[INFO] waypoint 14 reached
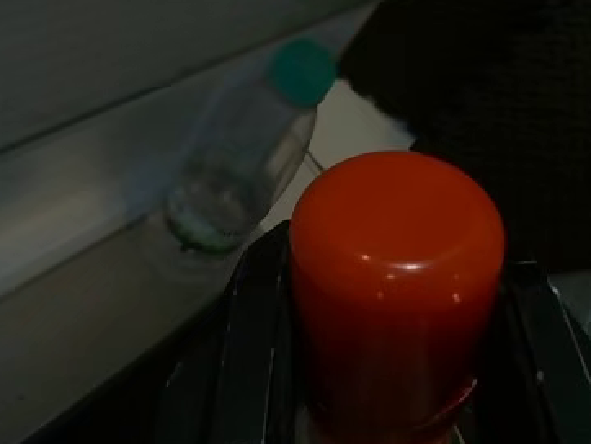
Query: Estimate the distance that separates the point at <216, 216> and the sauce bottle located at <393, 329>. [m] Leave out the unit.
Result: 0.344
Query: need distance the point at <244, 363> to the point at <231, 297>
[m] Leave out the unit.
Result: 0.010
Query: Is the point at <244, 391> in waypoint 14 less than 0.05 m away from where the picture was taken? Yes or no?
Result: no
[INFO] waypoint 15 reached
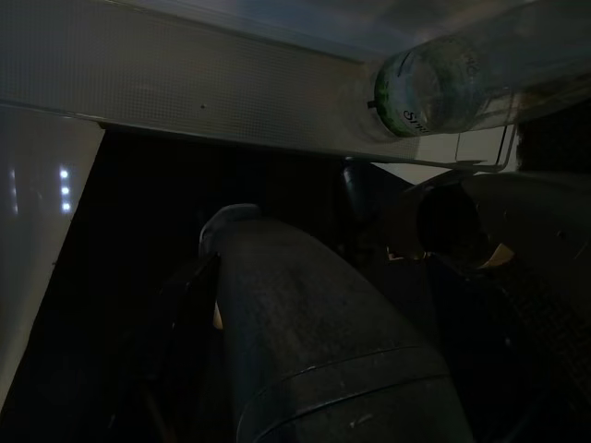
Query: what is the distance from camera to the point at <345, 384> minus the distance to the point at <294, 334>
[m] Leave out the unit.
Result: -0.032
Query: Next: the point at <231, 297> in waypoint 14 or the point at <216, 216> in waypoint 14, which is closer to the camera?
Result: point at <231, 297> in waypoint 14
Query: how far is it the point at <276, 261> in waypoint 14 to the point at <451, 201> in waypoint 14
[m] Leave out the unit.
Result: 0.023
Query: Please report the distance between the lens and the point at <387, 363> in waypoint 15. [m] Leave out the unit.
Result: 0.095
